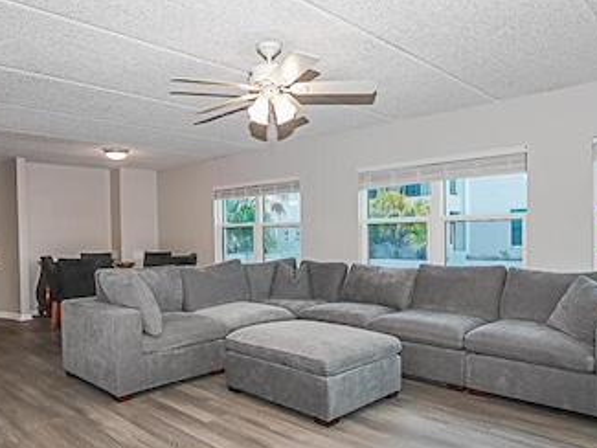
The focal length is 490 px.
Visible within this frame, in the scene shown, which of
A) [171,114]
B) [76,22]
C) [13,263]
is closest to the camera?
[76,22]

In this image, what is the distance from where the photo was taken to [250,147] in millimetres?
6694

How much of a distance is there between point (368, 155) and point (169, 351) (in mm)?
3097

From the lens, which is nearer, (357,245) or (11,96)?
(11,96)

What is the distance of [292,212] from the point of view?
6703mm

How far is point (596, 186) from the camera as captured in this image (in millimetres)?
4195

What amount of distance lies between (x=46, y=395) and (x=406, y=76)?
3789 millimetres

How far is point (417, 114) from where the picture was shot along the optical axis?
5093 millimetres

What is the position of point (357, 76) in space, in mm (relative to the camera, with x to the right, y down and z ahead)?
(426, -1102, 3743)

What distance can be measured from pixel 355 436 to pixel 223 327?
5.79 ft

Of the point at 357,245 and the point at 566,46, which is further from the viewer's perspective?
the point at 357,245

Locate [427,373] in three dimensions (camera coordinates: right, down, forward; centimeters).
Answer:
(105, 126, 409)

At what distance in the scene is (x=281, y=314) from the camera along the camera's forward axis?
4.89m

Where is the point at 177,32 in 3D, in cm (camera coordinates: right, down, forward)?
(-70, -109, 279)

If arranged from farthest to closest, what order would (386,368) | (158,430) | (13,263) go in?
(13,263)
(386,368)
(158,430)

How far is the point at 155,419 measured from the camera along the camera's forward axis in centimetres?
329

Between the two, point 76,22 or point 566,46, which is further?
point 566,46

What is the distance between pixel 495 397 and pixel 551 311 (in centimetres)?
84

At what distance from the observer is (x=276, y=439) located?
2.98 metres

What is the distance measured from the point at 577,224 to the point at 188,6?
3.59 meters

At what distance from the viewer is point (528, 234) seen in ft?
14.9

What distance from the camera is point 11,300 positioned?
737 cm

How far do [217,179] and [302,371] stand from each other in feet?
15.5
